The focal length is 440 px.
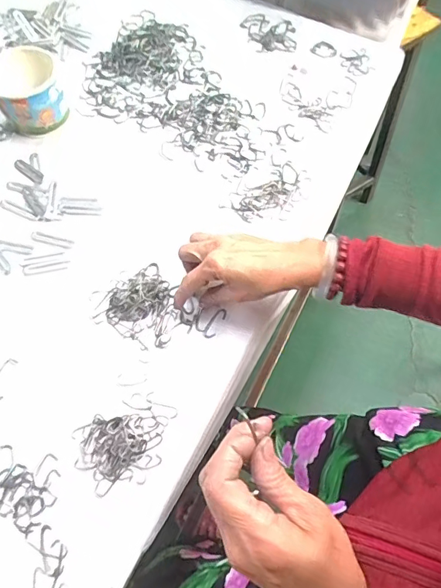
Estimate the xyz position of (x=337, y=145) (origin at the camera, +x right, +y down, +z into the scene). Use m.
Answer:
(0.156, -0.199, 0.581)

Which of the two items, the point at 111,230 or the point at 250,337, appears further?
the point at 111,230

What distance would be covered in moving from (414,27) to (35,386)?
104.0cm

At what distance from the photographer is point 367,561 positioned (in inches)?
13.18

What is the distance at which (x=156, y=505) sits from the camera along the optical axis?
405 mm

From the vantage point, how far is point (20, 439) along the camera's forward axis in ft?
1.421

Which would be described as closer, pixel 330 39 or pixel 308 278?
pixel 308 278

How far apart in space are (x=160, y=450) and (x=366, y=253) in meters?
0.264

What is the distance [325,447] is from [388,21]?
69.1 cm

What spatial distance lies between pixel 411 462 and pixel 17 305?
43.7cm

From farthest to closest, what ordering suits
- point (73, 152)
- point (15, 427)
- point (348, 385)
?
point (348, 385) > point (73, 152) > point (15, 427)

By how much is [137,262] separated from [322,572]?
0.368m

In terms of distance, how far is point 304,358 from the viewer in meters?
1.233

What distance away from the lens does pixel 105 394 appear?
1.457ft

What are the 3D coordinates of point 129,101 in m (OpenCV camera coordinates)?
(-0.131, -0.276, 0.638)

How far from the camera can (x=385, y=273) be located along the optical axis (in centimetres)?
37.4

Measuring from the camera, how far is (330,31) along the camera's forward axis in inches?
26.07

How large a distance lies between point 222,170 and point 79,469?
382 millimetres

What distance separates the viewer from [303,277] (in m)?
0.397

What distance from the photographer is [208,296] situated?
0.452 meters

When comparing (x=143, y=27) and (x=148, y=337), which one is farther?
(x=143, y=27)

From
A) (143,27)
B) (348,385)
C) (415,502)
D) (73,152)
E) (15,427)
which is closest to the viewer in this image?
(415,502)

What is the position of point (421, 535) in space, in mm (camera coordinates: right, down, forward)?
(152, 182, 328)
